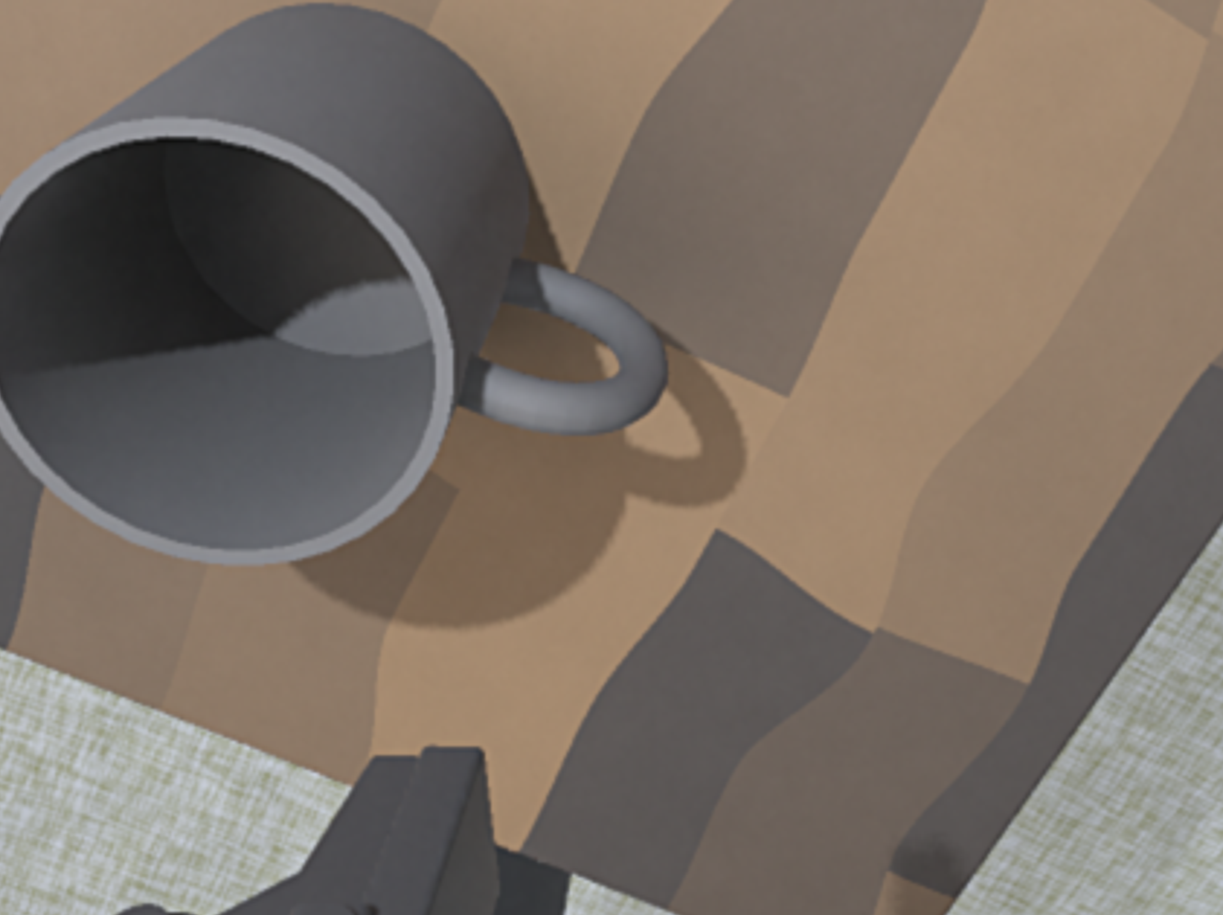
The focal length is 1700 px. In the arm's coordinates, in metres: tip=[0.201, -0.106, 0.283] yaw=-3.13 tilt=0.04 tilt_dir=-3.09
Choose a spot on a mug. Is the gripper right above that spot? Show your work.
Mug: at (268, 297)
Spot straight below the gripper: (858, 161)
Gap right in the image ≈ -0.132 m
Gap up in the image ≈ -0.029 m
Image right, in the arm's axes = (cos(yaw), sin(yaw)) = (cos(-3.13), sin(-3.13)) = (-1.000, -0.012)
Image up, in the arm's axes = (-sin(yaw), cos(yaw)) = (0.012, -1.000)
Move = gap right · image right + gap up · image up = -0.132 · (-1.000, -0.012) + (-0.029) · (0.012, -1.000) = (0.132, 0.031) m
Goal = tip + move = (0.201, -0.106) + (0.132, 0.031) = (0.333, -0.075) m
Length of the move = √(0.132² + 0.031²) = 0.136 m
Lined up (within 0.02 m)? 0.136 ≥ 0.02, so no
